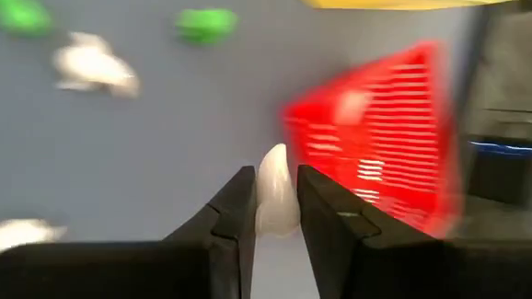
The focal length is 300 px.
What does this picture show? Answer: It shows a black gripper holding a small pale object over a grey surface, with a red slatted basket nearby.
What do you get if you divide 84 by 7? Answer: 84 divided by 7 is 12.
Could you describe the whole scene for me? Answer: A dark gripper holds a small whitish object between its fingers above a grey surface. A red slatted basket sits to the right, with blurry green and white objects on the left and something yellow along the top edge. Much of the view is out of focus.
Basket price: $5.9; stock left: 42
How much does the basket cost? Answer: The basket costs $5.9.
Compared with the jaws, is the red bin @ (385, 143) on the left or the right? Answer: It's right for the red bin @ (385, 143).
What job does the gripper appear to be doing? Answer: Picking up a small pale object
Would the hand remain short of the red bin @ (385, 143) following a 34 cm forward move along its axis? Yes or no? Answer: No.
